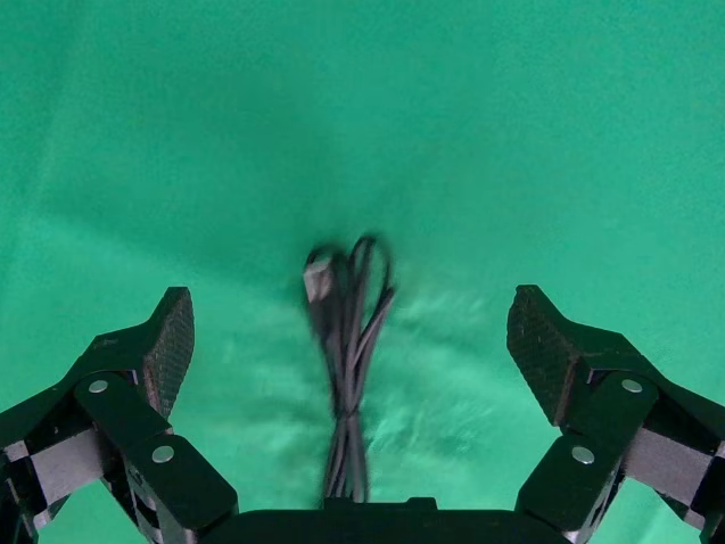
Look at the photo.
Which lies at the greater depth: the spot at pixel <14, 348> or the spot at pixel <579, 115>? the spot at pixel <579, 115>
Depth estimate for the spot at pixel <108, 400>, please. 0.091 metres
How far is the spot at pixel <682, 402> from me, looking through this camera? 0.102 metres
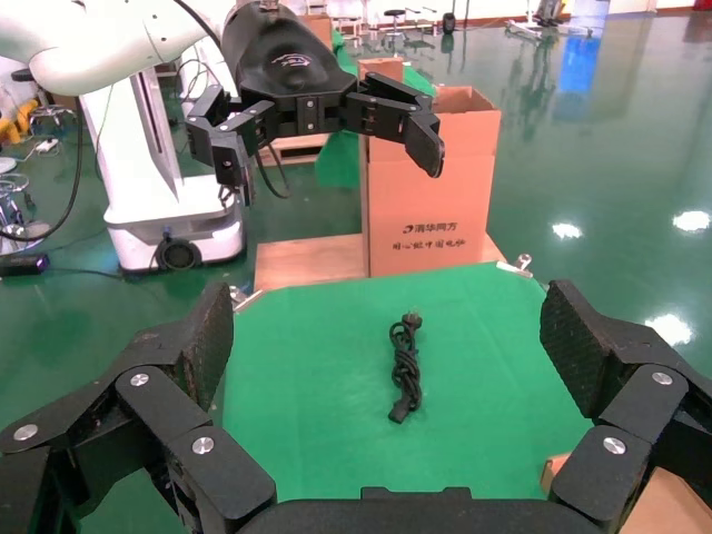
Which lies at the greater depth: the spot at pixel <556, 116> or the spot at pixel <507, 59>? the spot at pixel <507, 59>
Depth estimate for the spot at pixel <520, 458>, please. 0.626 metres
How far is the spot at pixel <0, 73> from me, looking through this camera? 4.302 metres
